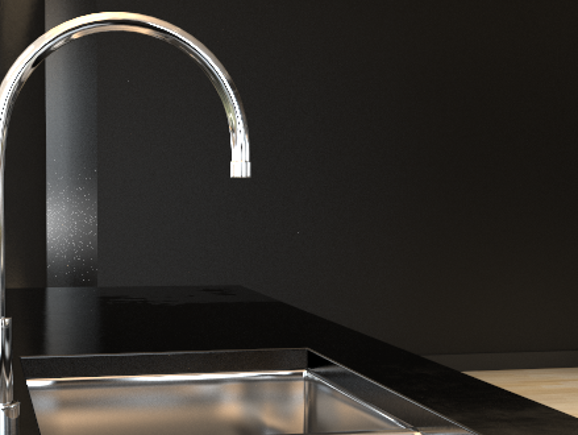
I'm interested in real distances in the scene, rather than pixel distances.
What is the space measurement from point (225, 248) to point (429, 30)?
6.74 feet

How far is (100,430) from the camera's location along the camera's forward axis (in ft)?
5.45

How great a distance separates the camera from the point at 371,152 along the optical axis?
7.96 metres

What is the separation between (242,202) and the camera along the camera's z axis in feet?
25.4

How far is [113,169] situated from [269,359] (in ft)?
19.4

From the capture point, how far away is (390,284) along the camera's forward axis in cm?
803

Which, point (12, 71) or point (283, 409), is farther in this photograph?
point (283, 409)

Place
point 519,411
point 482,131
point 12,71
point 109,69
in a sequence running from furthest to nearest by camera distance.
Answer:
1. point 482,131
2. point 109,69
3. point 519,411
4. point 12,71

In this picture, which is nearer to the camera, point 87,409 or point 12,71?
point 12,71

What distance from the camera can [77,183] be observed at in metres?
7.70

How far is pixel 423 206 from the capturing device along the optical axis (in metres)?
8.07

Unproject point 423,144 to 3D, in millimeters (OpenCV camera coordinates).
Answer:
(928, -502, 8056)

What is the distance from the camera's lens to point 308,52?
25.7 ft

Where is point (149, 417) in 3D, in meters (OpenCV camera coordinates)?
(-0.20, 0.29, 1.68)

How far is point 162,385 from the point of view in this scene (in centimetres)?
168

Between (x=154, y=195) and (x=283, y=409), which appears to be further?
(x=154, y=195)

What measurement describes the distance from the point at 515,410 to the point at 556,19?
291 inches

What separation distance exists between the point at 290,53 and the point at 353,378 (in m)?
6.40

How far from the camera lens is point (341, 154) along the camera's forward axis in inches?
311

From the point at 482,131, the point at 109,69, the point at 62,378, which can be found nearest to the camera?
the point at 62,378

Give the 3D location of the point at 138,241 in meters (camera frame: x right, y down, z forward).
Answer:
(-0.97, 0.16, 7.56)

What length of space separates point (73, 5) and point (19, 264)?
420 cm

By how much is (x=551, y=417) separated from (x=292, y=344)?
1.99 feet
